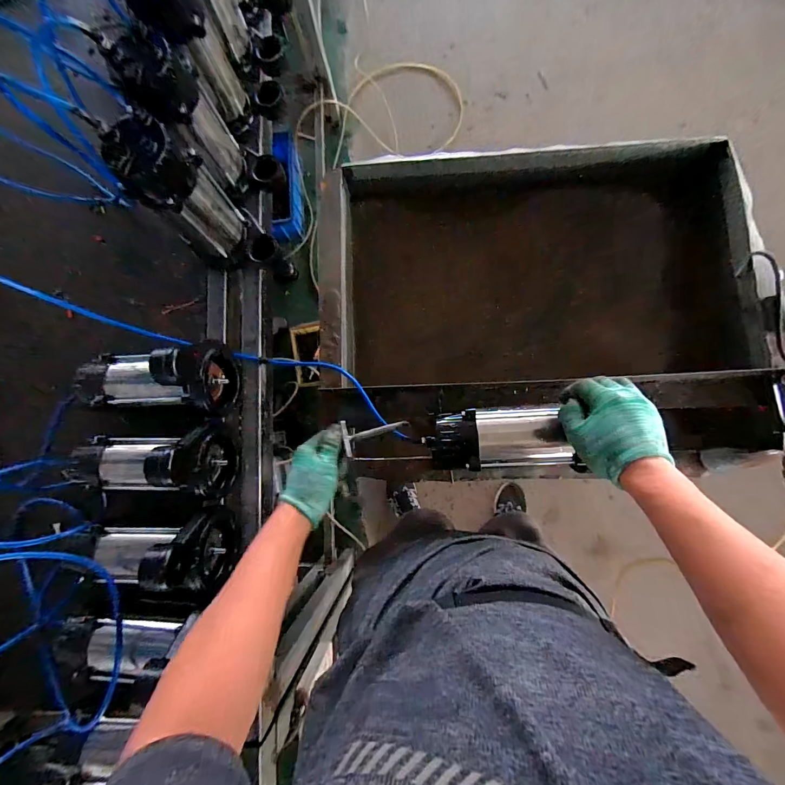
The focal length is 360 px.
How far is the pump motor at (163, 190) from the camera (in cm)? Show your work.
Endpoints: (74, 111), (243, 243)
Real size ≈ 32.7 cm
Size in the image = √((243 − 74)² + (243 − 111)²) = 214 px
Depth = focal length × real size ÷ size in the image = 360 × 32.7 ÷ 214 = 55.0 cm
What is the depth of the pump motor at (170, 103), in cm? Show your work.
Endpoints: (88, 29), (244, 171)
Real size ≈ 33.2 cm
Size in the image = √((244 − 88)² + (171 − 29)²) = 211 px
Depth = focal length × real size ÷ size in the image = 360 × 33.2 ÷ 211 = 56.6 cm
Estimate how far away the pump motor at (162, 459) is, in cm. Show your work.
Endpoints: (68, 461), (239, 460)
Real size ≈ 26.4 cm
Size in the image = √((239 − 68)² + (461 − 460)²) = 171 px
Depth = focal length × real size ÷ size in the image = 360 × 26.4 ÷ 171 = 55.6 cm
